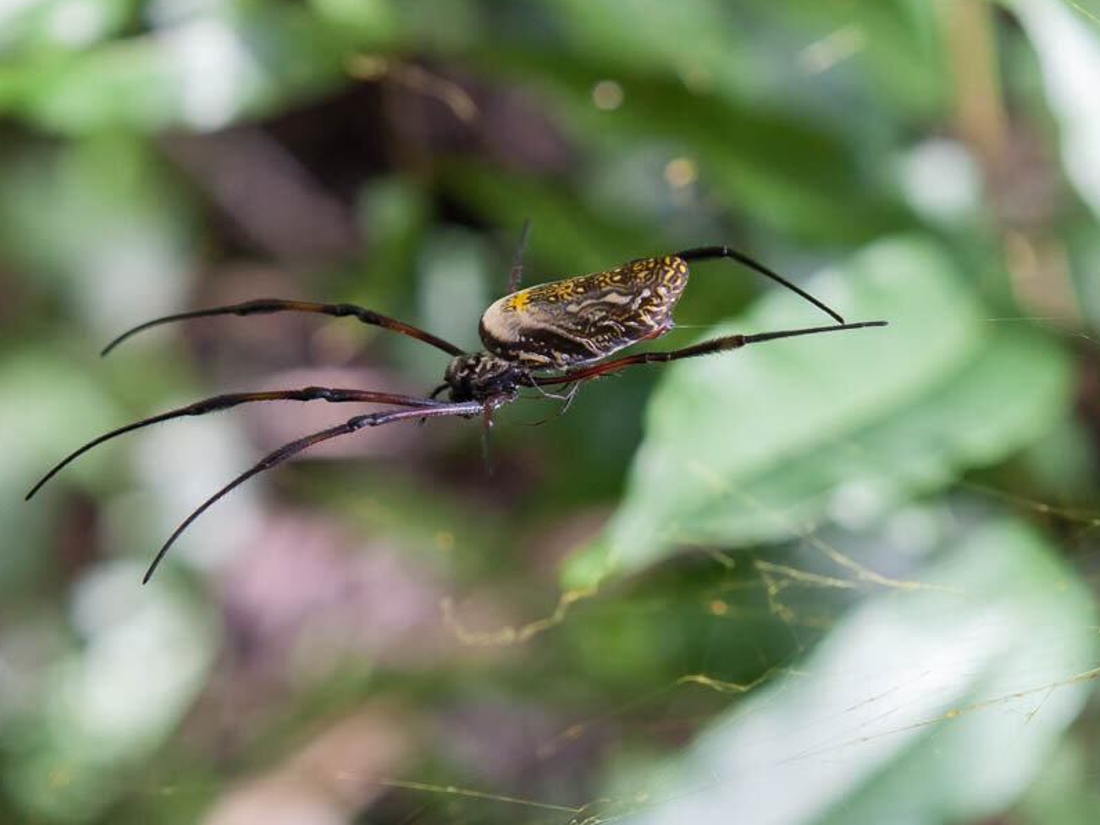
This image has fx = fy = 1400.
camera to point column 922, row 337 distance pls

23.0cm or so.

What's the camera depth reading for the spider at column 503, row 361?

I'd say 16.0cm.

Compute the norm of the vector from the spider at column 503, row 361 to point column 827, row 442.

~7.3cm

Say the depth of point column 827, row 442.

Point column 827, row 442 sits about 21.3cm away.

depth of point column 1013, row 373

The depth is 23.6cm.

